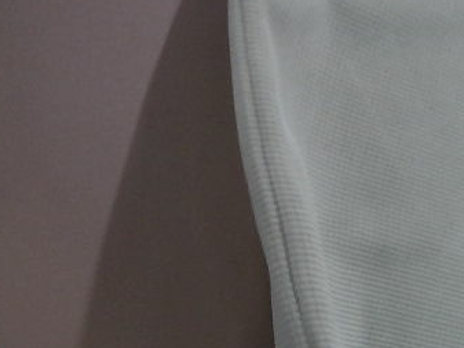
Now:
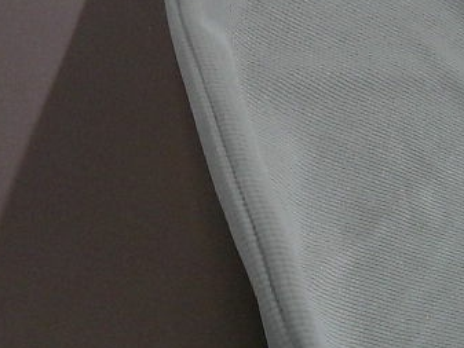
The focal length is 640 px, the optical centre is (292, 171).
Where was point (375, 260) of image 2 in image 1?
out of view
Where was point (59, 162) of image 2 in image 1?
[176, 109]
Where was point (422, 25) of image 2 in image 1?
out of view
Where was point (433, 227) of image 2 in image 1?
out of view
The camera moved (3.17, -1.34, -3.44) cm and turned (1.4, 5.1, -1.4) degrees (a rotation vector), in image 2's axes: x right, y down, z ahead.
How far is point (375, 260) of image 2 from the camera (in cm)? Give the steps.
Same point in image 1: out of view, so can't triangulate
Depth ~ 31.1 cm
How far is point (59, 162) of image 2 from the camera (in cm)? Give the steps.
Same point in image 1: (176, 109)
Lens distortion: small
Corrected for the turn = (176, 109) rotated by (-1.4, -5.1, 1.4) degrees = (118, 120)
Shift in x = 118 - 59 = 59 px
Pixels from centre = 118 - 292 = -174 px
Depth = (focal length * move right - pixels from centre * move ahead) / shift = (640 * 3.17 - (-174) * (-3.44)) / 59 = (2028.8 - 598.56) / 59 = 1430.24 / 59 = 24.2 cm
